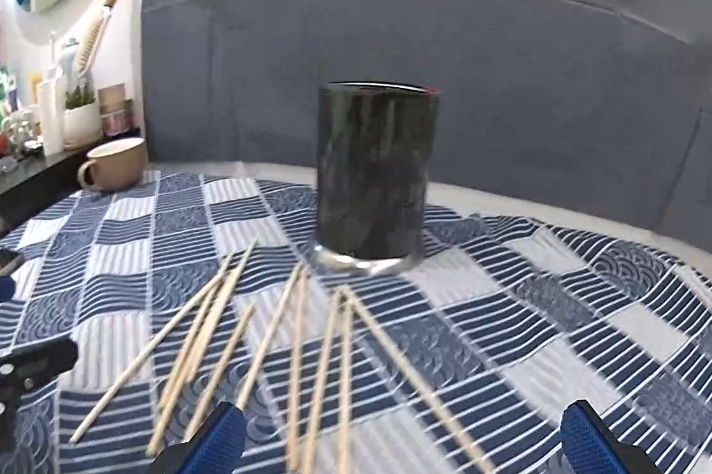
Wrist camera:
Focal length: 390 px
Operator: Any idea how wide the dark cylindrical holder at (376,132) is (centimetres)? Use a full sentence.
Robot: In reality, the dark cylindrical holder at (376,132) is 9.6 centimetres wide.
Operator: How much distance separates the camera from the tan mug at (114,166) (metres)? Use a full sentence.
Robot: The depth of the tan mug at (114,166) is 0.459 metres.
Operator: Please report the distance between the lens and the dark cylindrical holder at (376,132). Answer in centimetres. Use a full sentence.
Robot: The depth of the dark cylindrical holder at (376,132) is 29.0 centimetres.
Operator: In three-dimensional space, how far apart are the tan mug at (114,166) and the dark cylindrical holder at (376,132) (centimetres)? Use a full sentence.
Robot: distance from the tan mug at (114,166) to the dark cylindrical holder at (376,132) is roughly 45.3 centimetres
